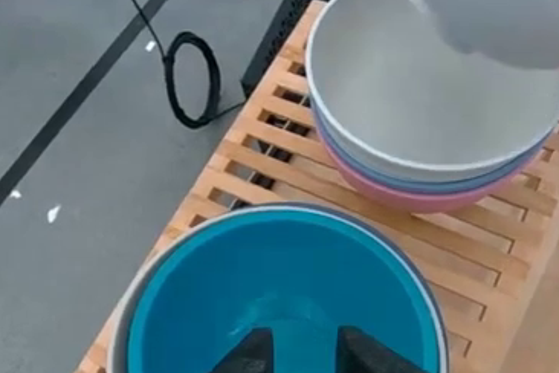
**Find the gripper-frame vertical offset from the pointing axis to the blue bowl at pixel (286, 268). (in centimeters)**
5.0 cm down

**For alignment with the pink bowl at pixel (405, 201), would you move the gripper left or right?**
right

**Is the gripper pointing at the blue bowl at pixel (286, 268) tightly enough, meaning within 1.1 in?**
no

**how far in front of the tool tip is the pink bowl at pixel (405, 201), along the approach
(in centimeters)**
about 19.7 cm

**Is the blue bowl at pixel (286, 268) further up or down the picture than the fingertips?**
up

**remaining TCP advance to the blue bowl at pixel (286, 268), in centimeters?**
about 18.1 cm

